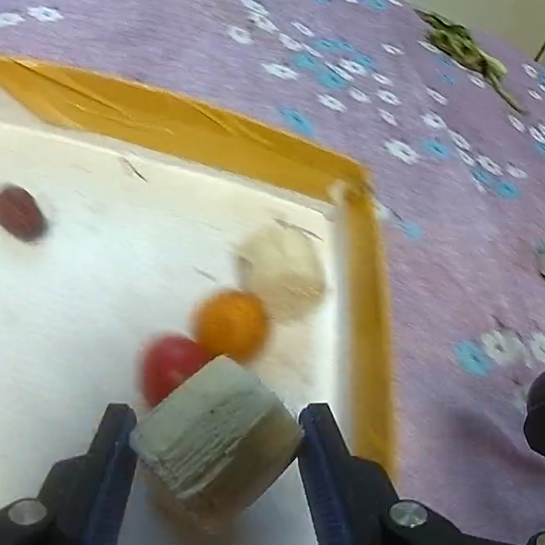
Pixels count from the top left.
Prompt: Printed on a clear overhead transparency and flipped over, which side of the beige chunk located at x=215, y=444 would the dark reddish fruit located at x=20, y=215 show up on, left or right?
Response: right

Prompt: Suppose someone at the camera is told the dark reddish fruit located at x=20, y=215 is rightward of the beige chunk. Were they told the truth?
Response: no

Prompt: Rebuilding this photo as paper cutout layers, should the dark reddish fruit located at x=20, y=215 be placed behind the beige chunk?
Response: yes

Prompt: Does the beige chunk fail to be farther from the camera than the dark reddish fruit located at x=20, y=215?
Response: yes

